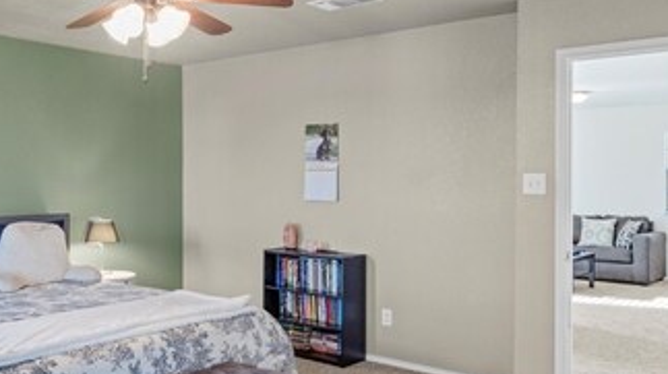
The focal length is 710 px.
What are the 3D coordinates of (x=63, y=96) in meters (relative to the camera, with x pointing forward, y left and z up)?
(5.44, 2.17, 0.73)

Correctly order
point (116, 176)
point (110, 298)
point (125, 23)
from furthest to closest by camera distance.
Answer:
point (116, 176)
point (110, 298)
point (125, 23)

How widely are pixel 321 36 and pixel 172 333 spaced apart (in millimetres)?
2950

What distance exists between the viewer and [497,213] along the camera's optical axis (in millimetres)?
4933

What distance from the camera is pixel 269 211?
605 centimetres

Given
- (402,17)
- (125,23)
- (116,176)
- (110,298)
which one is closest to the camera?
(125,23)

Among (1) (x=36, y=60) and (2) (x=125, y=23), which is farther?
(1) (x=36, y=60)

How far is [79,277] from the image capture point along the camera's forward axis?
4555 mm

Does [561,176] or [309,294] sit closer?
[561,176]

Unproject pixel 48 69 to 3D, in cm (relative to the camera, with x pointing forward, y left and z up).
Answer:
(532, 225, 93)

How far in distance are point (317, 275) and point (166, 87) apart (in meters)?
2.32

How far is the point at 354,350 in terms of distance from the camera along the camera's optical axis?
17.6 feet

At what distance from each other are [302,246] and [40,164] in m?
2.21

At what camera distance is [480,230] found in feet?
16.4

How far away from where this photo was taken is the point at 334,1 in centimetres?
437

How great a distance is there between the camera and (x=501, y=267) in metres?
4.92

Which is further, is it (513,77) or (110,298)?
(513,77)

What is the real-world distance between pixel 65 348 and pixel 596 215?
906 cm

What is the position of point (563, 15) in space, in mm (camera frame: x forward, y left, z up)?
(4318, -1295, 986)

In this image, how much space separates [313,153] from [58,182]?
206cm

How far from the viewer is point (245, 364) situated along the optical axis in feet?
11.0

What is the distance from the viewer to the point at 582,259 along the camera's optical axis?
9244 mm

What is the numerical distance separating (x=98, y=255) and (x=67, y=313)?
7.94 ft
